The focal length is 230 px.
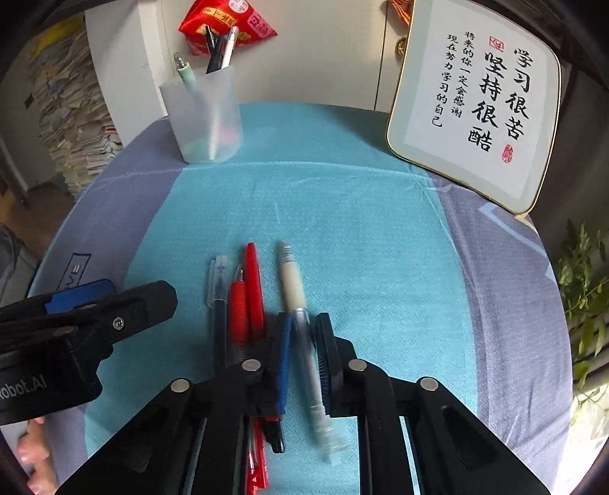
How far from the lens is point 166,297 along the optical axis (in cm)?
9.8

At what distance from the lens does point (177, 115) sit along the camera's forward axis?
16.9 centimetres

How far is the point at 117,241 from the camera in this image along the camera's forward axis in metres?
0.160

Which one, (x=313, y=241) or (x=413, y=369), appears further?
(x=313, y=241)

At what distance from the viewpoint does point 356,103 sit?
17.88 inches

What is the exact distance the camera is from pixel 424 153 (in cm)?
20.0

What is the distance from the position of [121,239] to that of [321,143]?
0.219m

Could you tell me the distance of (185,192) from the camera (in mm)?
190

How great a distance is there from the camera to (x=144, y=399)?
0.097 metres

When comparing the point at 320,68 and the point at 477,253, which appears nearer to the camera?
the point at 477,253

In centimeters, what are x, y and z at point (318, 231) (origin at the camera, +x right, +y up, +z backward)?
(1.1, 2.0, -16.3)

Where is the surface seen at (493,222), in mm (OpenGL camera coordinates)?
(187, 36, -171)

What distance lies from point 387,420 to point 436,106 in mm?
257

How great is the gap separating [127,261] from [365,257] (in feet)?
0.598

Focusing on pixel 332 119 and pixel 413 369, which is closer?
pixel 413 369

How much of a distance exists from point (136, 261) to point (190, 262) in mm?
52

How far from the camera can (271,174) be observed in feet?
0.645
